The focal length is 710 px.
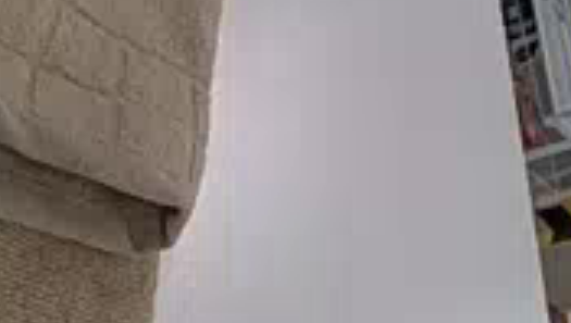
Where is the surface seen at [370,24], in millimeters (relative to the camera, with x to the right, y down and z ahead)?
(53, -88, 461)

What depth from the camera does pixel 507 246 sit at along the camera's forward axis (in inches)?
20.68

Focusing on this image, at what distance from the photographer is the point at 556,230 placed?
228.1cm

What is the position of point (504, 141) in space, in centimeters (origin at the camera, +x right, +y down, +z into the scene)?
(17.3, -1.6, 58.6)

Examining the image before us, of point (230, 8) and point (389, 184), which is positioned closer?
point (230, 8)

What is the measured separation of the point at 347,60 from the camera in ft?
1.39

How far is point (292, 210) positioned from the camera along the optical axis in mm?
336

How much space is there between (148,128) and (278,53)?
0.436 feet

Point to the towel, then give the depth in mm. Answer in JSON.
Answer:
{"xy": [73, 11], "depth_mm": 242}

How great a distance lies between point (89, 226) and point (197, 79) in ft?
0.26

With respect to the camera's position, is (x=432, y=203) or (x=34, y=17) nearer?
(x=34, y=17)

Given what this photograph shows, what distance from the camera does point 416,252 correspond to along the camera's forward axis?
415 mm

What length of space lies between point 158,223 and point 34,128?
60 millimetres

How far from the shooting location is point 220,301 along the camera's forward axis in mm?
281

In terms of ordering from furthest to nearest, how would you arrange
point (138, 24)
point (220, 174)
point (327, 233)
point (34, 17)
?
point (327, 233)
point (220, 174)
point (138, 24)
point (34, 17)

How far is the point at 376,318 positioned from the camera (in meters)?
0.36

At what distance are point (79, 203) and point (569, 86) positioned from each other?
6.677ft

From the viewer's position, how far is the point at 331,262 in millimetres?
348
